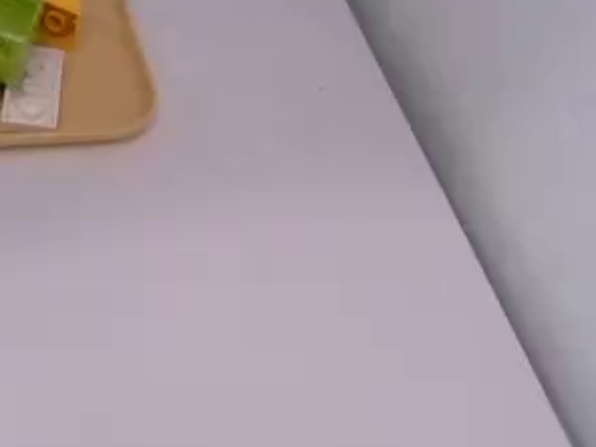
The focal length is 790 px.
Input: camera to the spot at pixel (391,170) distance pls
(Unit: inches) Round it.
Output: About 21 inches
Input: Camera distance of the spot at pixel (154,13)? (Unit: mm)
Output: About 555 millimetres
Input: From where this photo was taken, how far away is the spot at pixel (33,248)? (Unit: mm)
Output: About 412 millimetres
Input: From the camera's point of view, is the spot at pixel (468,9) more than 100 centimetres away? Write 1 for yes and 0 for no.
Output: 0
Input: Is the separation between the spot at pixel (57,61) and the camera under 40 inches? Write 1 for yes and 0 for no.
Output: 1
